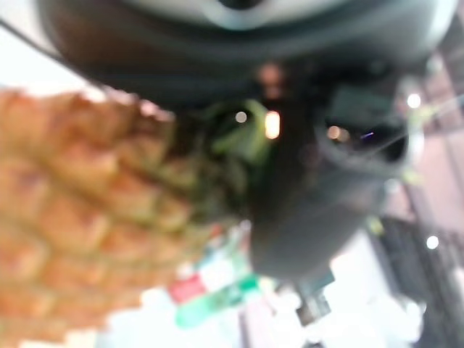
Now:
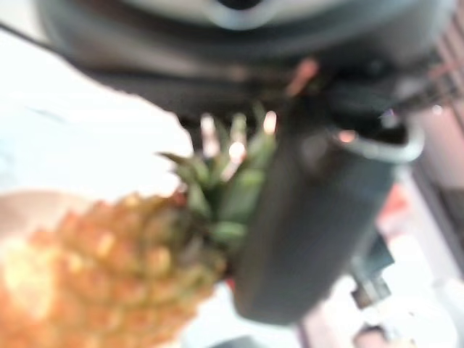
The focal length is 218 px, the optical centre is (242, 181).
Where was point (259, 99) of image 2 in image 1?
on the gripper
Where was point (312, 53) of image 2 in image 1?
on the gripper
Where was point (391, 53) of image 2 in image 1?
on the gripper
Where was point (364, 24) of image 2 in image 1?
on the gripper
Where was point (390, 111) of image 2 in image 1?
on the gripper
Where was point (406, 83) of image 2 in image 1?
on the gripper
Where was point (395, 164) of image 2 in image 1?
on the gripper
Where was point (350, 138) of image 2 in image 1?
on the gripper
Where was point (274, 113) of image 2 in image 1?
on the gripper
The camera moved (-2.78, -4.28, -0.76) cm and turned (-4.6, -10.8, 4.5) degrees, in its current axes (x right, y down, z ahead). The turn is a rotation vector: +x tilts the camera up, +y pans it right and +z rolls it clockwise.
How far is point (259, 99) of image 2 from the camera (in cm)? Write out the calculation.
In image 1: it moves with the camera, so can't triangulate
Estimated depth ~ 6.0 cm
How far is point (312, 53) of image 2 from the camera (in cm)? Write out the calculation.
In image 1: it moves with the camera, so can't triangulate
Estimated depth ~ 4.7 cm
